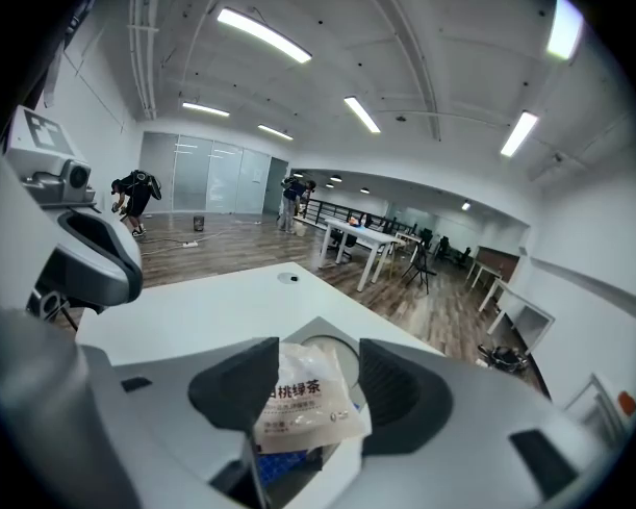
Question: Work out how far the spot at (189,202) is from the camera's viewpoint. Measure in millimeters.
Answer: ~3904 millimeters.

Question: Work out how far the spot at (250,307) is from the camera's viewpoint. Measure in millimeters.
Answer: ~301 millimeters.

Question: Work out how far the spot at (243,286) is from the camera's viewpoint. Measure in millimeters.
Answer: ~358 millimeters.

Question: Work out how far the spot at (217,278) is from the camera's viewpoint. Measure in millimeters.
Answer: ~360 millimeters.

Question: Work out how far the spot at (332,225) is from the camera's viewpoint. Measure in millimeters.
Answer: ~2124 millimeters.

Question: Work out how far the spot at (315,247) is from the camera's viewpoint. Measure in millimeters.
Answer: ~3418 millimeters.

